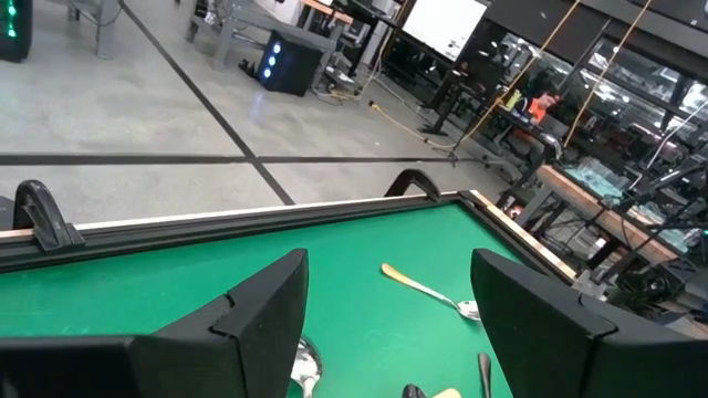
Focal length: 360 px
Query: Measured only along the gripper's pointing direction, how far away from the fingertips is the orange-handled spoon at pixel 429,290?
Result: 316 mm
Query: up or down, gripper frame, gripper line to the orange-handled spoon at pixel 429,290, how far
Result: 220 mm down
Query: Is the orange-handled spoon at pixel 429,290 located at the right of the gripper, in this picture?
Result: yep
